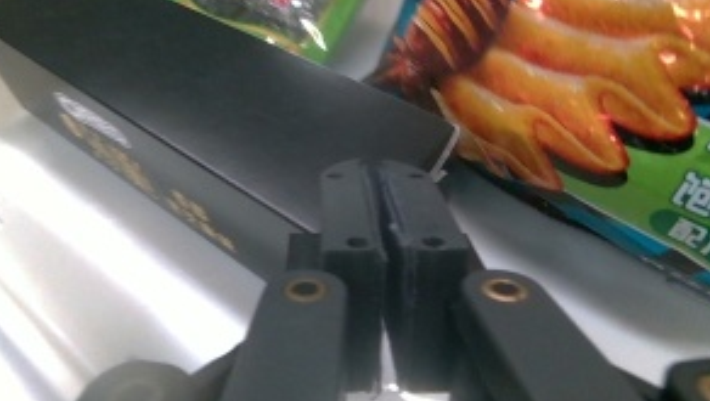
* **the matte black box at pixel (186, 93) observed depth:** 15.0 cm
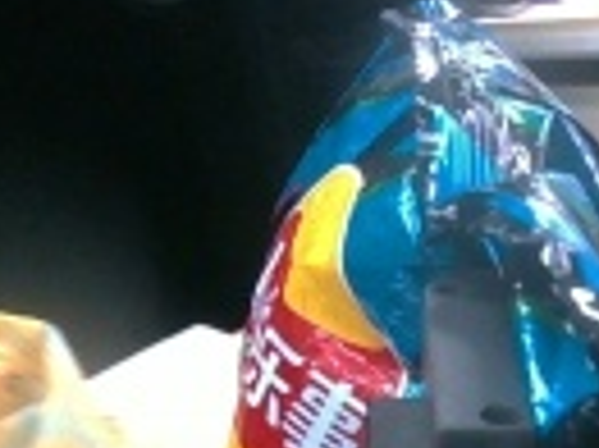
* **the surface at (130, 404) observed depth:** 71.7 cm
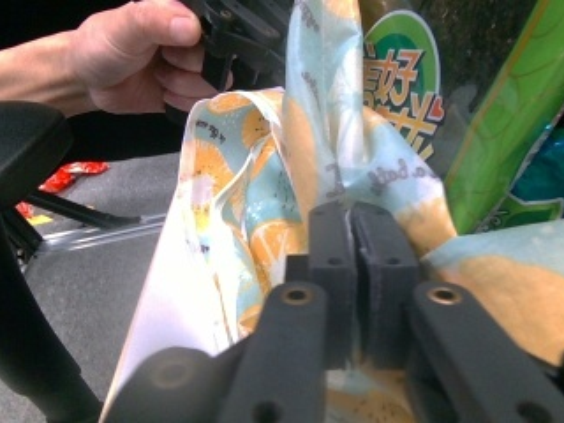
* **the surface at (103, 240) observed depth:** 129.5 cm
